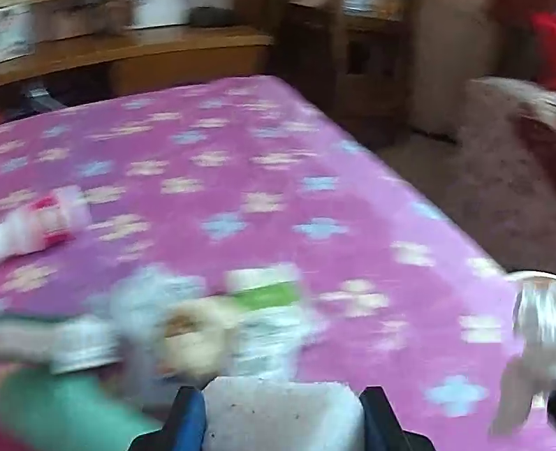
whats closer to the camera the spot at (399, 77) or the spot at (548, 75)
The spot at (548, 75).
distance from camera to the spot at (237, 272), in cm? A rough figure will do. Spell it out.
Thirty-four centimetres.
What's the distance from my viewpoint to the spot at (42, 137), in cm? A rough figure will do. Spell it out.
Fifty-nine centimetres.
